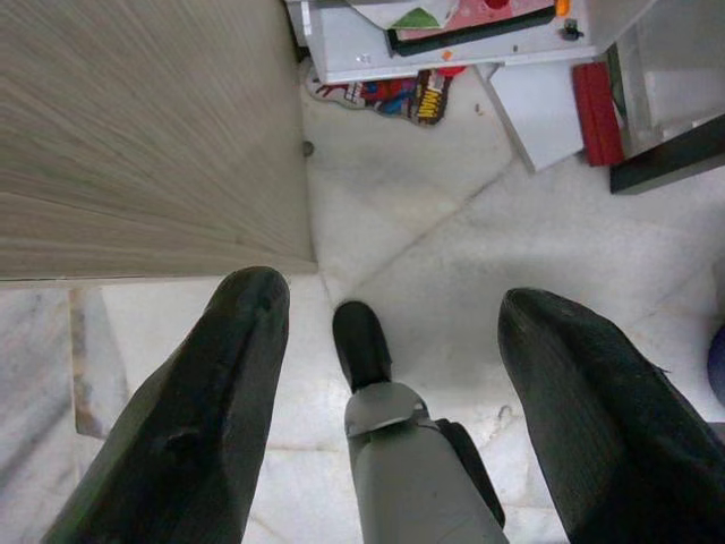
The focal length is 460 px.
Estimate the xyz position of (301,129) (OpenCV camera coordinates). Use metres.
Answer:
(-0.089, -0.196, 0.644)

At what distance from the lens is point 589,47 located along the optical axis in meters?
0.62

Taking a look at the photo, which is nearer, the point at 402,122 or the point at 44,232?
the point at 44,232

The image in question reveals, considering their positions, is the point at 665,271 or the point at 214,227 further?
the point at 665,271

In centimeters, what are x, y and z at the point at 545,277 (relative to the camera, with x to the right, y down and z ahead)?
(26.3, 1.0, 67.7)

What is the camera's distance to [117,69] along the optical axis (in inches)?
6.08

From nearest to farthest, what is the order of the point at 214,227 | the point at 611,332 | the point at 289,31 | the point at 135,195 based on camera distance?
the point at 611,332
the point at 135,195
the point at 214,227
the point at 289,31

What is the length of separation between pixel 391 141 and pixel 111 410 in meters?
0.56

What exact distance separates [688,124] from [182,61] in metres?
0.58

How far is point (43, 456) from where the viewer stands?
2.183 ft

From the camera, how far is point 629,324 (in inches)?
26.90

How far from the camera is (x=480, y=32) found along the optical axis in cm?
59.8

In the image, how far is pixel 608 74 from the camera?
63.7 cm

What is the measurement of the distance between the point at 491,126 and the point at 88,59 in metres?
0.61

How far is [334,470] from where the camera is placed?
26.52 inches

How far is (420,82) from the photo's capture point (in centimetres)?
65.3

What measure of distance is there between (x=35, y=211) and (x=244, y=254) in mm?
179

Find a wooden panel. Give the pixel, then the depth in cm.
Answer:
(137, 125), 16.6 cm
